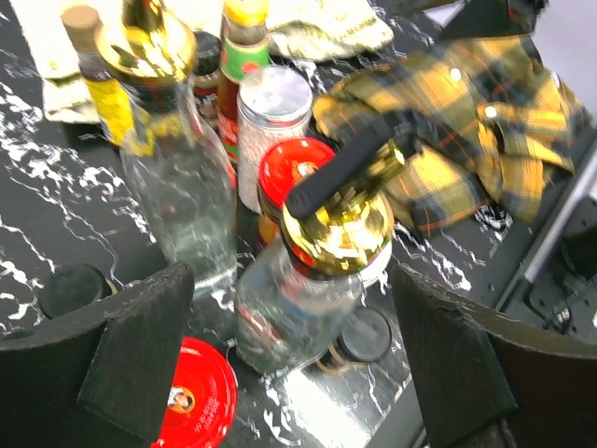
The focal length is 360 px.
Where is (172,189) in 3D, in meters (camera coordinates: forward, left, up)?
(0.194, 0.068, 0.020)

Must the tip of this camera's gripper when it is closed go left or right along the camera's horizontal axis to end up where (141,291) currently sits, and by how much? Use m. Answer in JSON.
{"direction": "left", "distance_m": 0.045}

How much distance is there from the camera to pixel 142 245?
1.202ft

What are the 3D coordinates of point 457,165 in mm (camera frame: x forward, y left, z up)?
(439, -191, 75)

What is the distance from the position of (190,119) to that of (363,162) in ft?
0.369

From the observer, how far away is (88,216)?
37.1 cm

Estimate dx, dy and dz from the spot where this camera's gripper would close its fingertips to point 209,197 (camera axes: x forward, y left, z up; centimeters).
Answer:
(5.9, 5.0, 3.7)

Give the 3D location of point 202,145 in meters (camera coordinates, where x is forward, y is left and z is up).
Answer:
(0.188, 0.050, 0.043)

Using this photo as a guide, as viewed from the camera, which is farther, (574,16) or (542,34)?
(542,34)

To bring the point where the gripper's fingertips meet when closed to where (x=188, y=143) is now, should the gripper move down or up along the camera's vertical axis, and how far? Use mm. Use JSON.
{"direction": "up", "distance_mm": 61}

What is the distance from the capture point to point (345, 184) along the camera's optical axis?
0.091 metres

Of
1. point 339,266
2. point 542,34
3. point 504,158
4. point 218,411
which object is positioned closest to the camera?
point 339,266

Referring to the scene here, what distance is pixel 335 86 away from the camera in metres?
0.506

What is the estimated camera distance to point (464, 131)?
0.452m

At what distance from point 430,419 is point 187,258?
19.7cm

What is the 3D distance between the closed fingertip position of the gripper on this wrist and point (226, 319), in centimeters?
22.0

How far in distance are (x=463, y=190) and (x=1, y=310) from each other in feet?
1.586

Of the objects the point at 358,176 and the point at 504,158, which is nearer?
the point at 358,176

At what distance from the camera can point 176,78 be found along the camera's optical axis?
0.138m

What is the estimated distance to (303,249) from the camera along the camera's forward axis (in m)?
0.106

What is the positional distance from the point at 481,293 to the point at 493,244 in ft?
0.225

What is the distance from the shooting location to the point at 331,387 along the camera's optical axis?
0.334 metres

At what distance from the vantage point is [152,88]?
0.137m

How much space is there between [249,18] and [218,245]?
6.66 inches

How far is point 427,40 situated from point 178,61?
1.857 feet

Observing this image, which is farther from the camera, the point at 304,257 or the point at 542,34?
the point at 542,34

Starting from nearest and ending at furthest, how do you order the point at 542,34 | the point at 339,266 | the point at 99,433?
the point at 99,433
the point at 339,266
the point at 542,34
